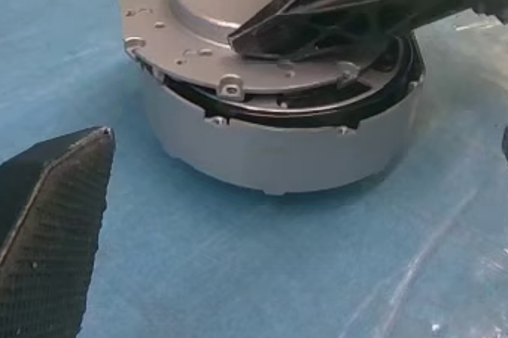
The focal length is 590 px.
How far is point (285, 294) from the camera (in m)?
0.155
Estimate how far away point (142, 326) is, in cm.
14.6
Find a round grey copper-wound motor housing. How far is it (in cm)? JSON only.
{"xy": [273, 127], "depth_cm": 15.9}
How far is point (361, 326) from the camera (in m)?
0.149
